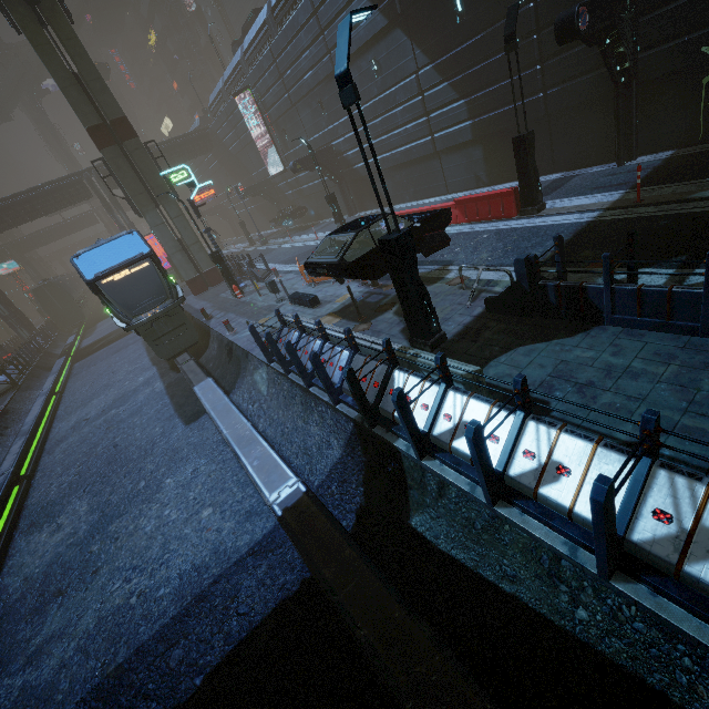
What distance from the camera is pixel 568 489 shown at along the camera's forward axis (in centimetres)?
362

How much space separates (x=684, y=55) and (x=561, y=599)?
51.2ft

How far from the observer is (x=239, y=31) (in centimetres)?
4334

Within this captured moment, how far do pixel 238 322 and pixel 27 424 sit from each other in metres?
10.5

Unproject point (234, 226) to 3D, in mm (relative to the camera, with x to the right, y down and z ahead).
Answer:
(-17154, -18261, 50594)

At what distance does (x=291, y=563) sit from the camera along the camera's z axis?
19.2 feet

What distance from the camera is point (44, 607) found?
714 cm

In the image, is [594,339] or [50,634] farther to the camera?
[50,634]

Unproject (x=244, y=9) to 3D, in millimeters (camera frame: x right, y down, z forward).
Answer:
(-12603, -39455, 40531)

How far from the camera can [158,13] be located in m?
53.7

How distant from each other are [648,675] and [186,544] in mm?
7220

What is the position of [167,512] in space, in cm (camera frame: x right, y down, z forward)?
(-428, 362, 813)

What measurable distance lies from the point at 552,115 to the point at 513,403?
14730 millimetres

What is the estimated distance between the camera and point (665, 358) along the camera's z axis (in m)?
5.05

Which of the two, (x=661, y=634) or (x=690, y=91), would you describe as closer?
(x=661, y=634)

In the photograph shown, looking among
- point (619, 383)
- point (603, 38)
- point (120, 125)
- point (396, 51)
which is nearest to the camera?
point (619, 383)

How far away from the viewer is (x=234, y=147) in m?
37.1

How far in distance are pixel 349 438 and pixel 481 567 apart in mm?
3136

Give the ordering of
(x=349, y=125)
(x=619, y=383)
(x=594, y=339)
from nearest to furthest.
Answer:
1. (x=619, y=383)
2. (x=594, y=339)
3. (x=349, y=125)

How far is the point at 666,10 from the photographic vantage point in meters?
10.5

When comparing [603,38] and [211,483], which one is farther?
[603,38]

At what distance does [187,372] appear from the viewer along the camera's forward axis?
43.3 feet

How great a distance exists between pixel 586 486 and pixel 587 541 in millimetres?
496
